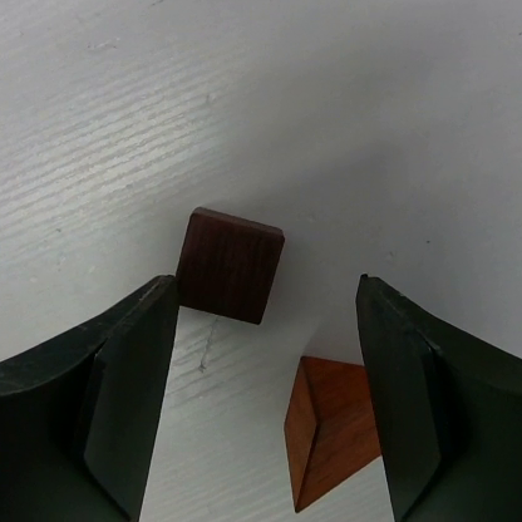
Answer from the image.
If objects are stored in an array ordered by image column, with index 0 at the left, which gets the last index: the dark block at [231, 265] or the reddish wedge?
the reddish wedge
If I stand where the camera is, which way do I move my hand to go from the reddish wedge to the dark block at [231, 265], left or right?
left
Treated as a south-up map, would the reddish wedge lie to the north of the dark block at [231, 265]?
yes
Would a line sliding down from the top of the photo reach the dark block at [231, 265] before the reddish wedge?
yes
